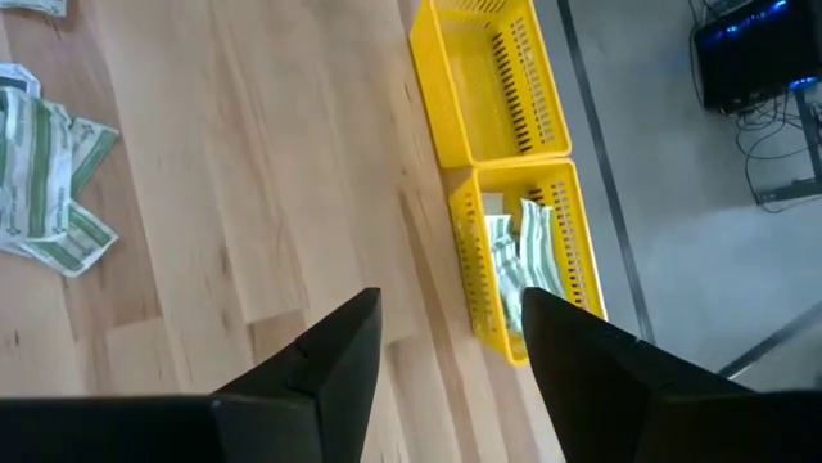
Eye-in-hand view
Is the green-striped strip located at [39, 184] located on the left relative to the gripper in this image? Yes or no?
=> Yes.
I need to know whether the green-white strip packet located at [75, 251] is less than 130 mm from the hand's fingertips. Yes or no?
=> No.
How far is the green-striped strip located at [39, 184] in front of your fingers, counting only the gripper's forward direction? Report lengths in millimeters.
=> Close to 126 mm.
